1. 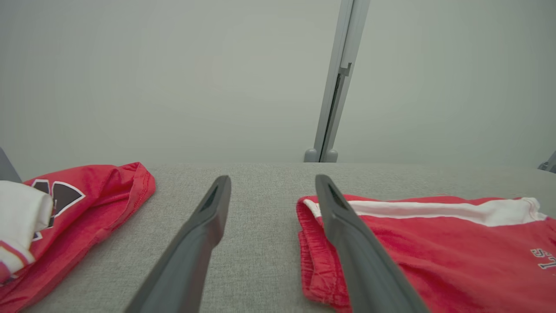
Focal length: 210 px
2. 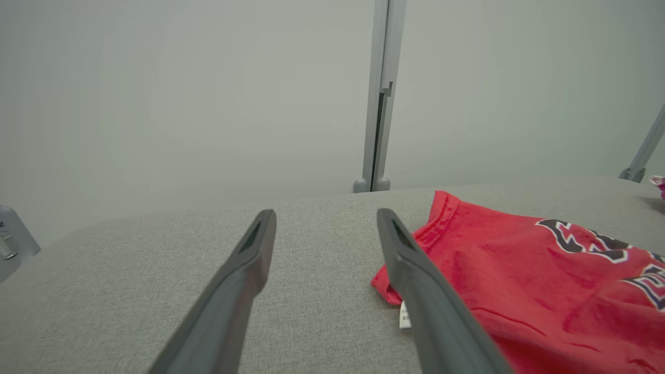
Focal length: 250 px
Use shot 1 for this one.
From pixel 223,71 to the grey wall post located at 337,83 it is 32.1 cm.
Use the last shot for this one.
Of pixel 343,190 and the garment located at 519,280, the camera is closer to the garment located at 519,280.
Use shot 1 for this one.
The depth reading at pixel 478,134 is 74.1 cm.
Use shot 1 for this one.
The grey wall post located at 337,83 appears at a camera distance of 61.9 cm.
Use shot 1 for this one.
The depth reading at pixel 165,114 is 59.3 cm.
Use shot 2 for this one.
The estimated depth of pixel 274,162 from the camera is 68.8 cm.
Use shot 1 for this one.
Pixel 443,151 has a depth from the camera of 76.6 cm.
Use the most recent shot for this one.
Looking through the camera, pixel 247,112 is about 61.3 cm away.
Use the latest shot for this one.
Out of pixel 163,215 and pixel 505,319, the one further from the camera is pixel 163,215.
